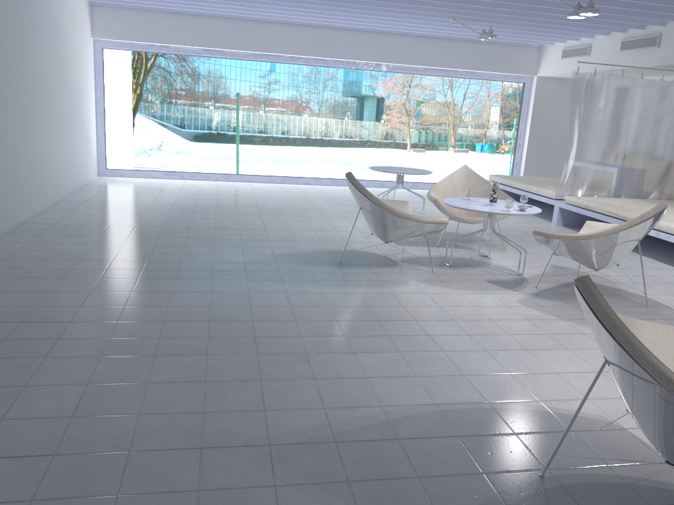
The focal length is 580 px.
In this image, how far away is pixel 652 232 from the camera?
566 centimetres

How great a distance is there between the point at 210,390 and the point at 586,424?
1625 mm

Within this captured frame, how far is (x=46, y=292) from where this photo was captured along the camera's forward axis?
3.67 meters

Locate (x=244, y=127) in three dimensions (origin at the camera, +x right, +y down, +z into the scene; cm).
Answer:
(-171, -231, 1080)

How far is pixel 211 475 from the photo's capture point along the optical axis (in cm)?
198

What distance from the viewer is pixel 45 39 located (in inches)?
244

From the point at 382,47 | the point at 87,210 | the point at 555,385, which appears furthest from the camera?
the point at 382,47

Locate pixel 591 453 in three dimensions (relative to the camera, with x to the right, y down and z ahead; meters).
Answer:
(0.99, 0.78, 2.27)

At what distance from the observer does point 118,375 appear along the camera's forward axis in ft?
8.66

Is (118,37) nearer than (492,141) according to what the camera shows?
Yes

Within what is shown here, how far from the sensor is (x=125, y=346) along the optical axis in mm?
2958

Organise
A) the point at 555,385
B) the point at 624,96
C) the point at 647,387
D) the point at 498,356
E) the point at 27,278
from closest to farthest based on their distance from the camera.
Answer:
the point at 647,387, the point at 555,385, the point at 498,356, the point at 27,278, the point at 624,96

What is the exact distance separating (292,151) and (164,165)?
2374mm

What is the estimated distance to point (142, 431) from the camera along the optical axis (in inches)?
87.1

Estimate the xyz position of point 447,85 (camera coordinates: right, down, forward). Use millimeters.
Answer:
(2136, -3232, 11308)

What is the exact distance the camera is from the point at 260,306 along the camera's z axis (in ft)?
12.0

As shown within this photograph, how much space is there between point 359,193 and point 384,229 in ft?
1.15

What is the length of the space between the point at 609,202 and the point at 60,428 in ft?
20.6

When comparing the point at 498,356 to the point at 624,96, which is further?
the point at 624,96

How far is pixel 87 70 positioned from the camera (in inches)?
321

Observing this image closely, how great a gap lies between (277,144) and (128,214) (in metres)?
5.11

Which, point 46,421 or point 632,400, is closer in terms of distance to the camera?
point 632,400

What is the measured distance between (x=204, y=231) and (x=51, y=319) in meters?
2.54
